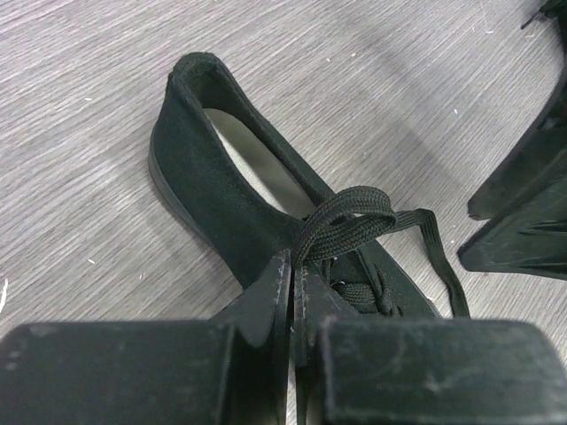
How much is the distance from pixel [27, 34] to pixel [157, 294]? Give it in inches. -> 6.2 inches
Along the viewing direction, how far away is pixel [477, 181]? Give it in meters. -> 0.281 meters
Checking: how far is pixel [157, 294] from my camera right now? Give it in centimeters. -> 20.0 centimeters
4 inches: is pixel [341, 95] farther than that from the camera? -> yes
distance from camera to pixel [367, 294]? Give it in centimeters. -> 17.7 centimeters
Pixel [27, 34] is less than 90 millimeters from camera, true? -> no
